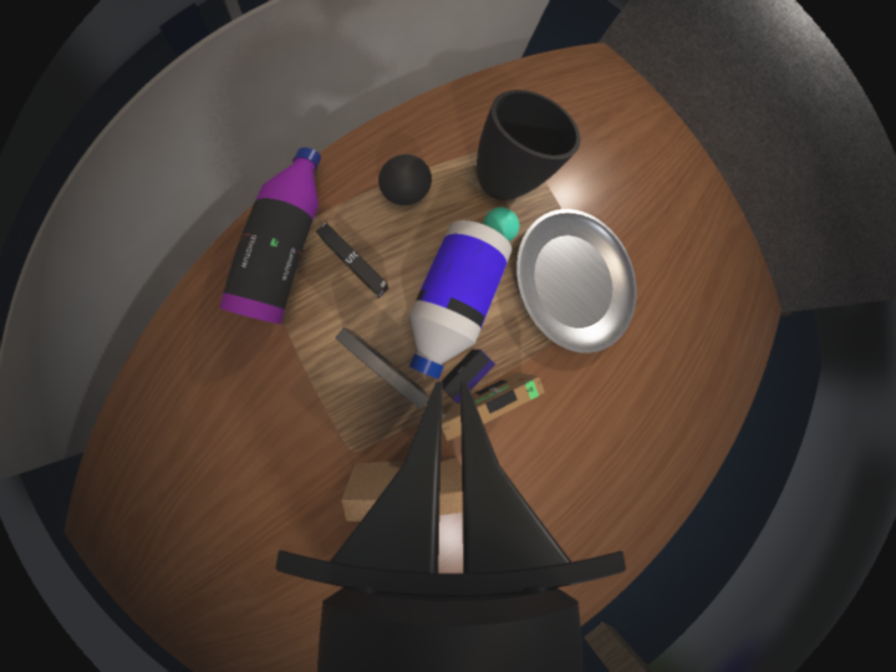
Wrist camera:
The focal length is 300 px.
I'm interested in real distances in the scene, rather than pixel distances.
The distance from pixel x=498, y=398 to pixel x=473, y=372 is 3.4cm.
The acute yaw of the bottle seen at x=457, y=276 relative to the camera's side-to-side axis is 67°.
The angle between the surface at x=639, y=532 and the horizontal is 0°.
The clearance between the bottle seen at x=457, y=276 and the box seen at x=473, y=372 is 0.8cm.
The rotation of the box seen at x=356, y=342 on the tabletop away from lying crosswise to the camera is 40°.
